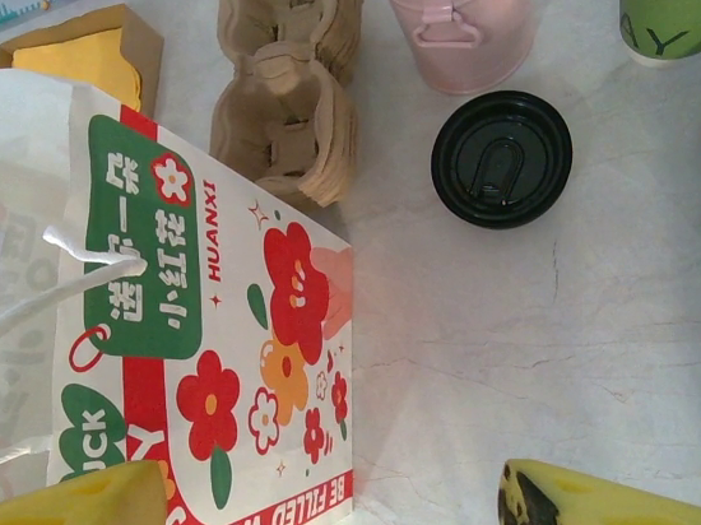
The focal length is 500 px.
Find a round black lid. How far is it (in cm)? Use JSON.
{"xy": [501, 158], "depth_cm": 35.0}
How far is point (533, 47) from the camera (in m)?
0.383
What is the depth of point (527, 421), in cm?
33.8
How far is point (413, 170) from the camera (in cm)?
40.7
